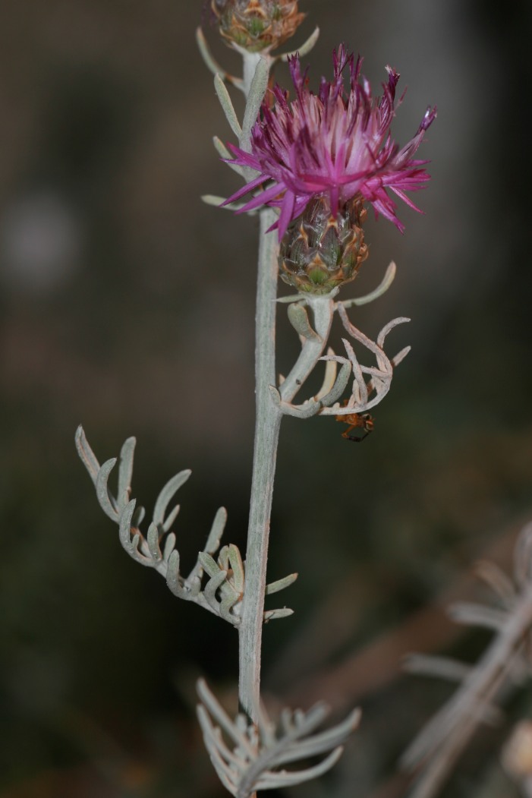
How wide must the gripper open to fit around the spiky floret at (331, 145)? Approximately 25mm.
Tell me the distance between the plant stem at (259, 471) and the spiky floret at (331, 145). Approximately 40mm.
